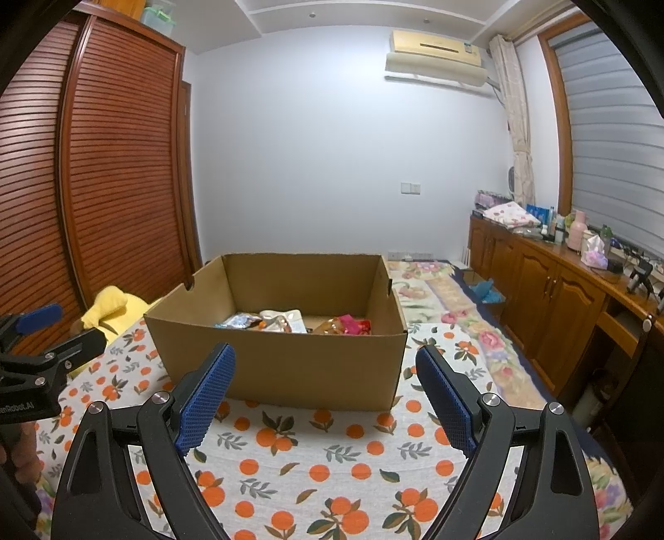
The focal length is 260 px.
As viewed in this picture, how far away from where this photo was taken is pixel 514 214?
55.61 inches

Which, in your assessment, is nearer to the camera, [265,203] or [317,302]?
[317,302]

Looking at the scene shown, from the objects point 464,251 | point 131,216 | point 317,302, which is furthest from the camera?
point 464,251

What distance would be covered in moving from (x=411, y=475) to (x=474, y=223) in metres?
2.197

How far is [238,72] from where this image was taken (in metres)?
1.646

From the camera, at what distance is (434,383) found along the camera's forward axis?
0.297ft

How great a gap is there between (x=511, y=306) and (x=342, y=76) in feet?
7.087

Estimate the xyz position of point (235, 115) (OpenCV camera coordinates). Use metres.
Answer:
(-0.783, -1.386, 1.810)

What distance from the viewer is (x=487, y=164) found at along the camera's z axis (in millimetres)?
1788

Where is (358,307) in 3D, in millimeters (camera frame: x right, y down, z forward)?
(62, 60, 472)

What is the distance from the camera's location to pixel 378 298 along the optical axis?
39.3cm

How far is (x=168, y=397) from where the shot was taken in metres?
0.069

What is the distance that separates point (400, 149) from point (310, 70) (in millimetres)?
1031

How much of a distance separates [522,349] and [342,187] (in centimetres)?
180.5

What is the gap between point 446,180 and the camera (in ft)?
6.242

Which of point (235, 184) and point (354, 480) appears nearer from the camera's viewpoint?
point (354, 480)

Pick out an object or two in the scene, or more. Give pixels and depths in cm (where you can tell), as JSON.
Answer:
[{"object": "yellow plush toy", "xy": [111, 310], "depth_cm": 55.2}, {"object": "open cardboard box", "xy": [290, 366], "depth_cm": 25.0}, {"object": "wooden sideboard", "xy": [552, 299]}, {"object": "orange-print sheet", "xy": [315, 465], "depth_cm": 21.0}]

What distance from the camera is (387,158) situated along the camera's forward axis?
1893 mm
